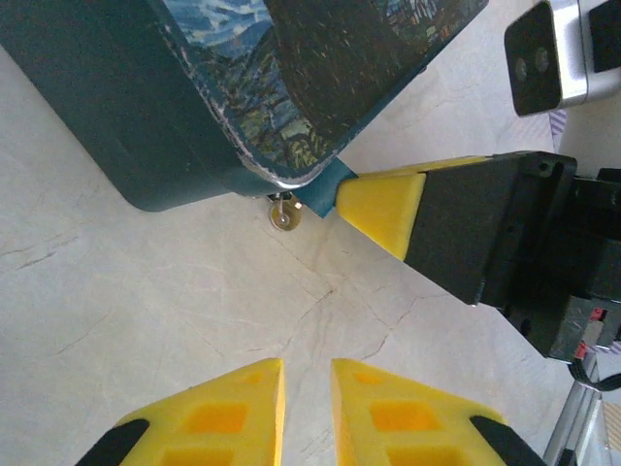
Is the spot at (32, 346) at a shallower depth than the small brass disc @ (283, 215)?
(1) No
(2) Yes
(2) Yes
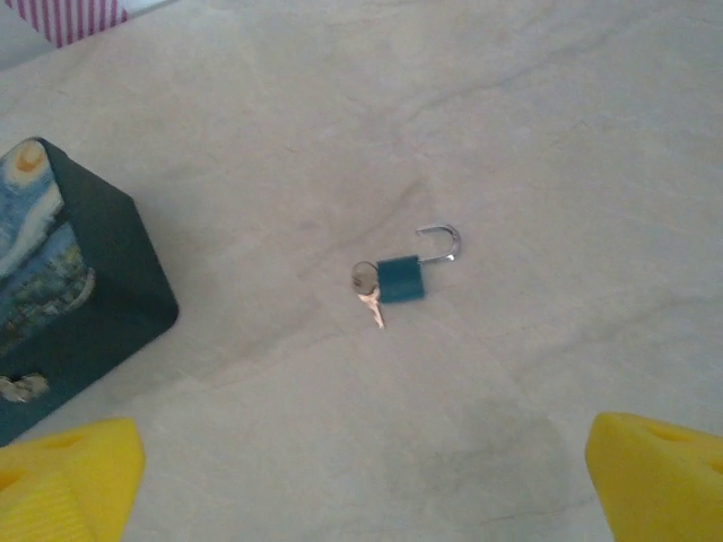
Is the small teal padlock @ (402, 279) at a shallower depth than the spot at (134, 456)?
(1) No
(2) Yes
(1) No
